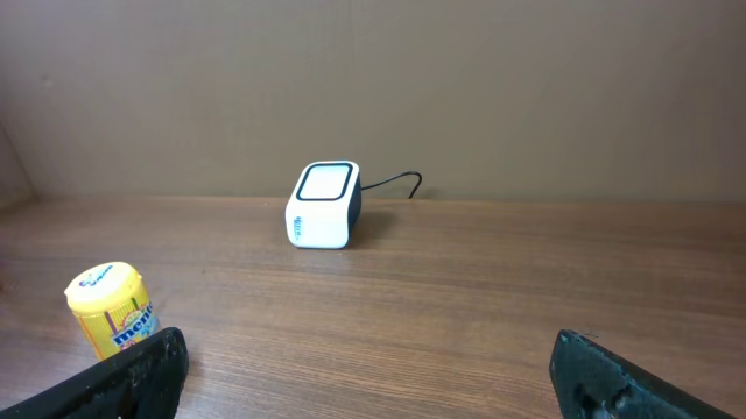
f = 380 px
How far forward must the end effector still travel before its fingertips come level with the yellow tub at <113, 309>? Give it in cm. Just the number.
18.2

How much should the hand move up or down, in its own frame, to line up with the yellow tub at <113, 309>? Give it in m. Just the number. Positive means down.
0.140

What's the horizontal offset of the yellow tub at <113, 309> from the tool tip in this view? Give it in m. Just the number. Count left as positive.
0.220

